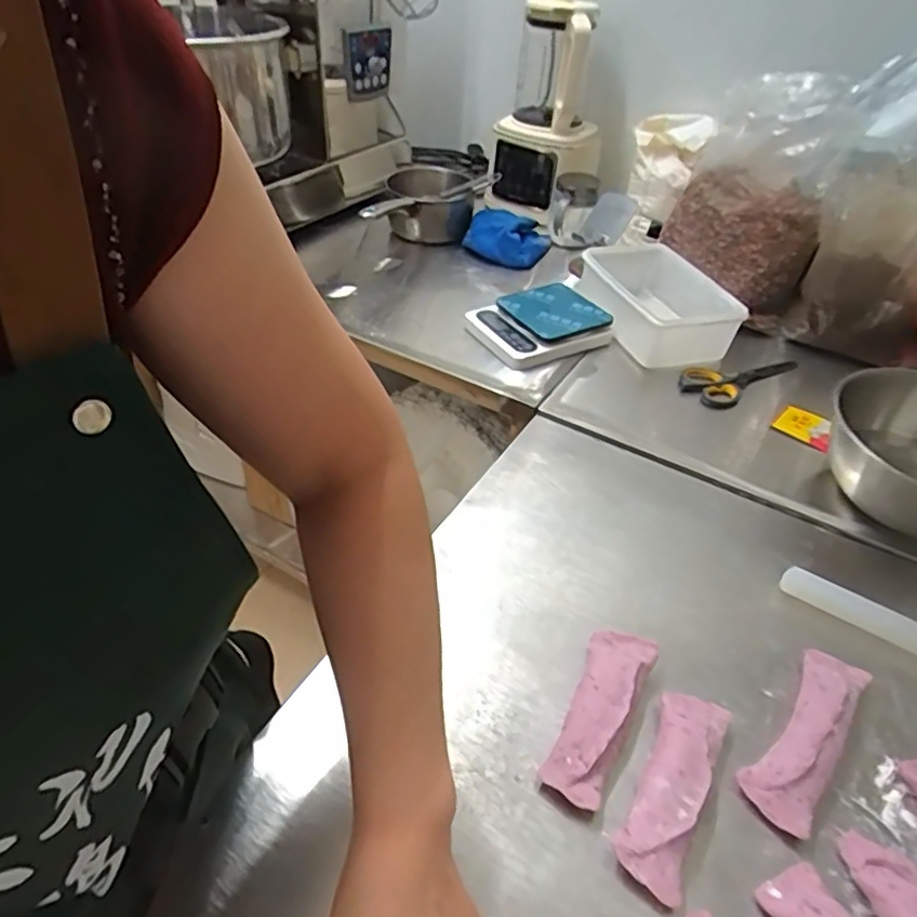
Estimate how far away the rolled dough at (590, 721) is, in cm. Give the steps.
Edges: (633, 635), (569, 802)
True size ≈ 13.4 cm
Size in the image = √((633 − 569)² + (802 − 635)²) = 179 px
Focal length ≈ 630 px
Depth = focal length × true size ÷ size in the image = 630 × 13.4 ÷ 179 = 47.2 cm
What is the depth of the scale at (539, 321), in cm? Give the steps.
Edges: (482, 345), (603, 309)
True size ≈ 17.9 cm
Size in the image = √((603 − 482)² + (345 − 309)²) = 126 px
Depth = focal length × true size ÷ size in the image = 630 × 17.9 ÷ 126 = 89.5 cm
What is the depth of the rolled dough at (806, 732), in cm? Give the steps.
Edges: (835, 657), (769, 821)
True size ≈ 13.3 cm
Size in the image = √((835 − 769)² + (821 − 657)²) = 177 px
Depth = focal length × true size ÷ size in the image = 630 × 13.3 ÷ 177 = 47.3 cm
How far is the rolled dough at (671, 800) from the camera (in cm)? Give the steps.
Edges: (701, 699), (650, 893)
True size ≈ 14.0 cm
Size in the image = √((701 − 650)² + (893 − 699)²) = 201 px
Depth = focal length × true size ÷ size in the image = 630 × 14.0 ÷ 201 = 43.9 cm
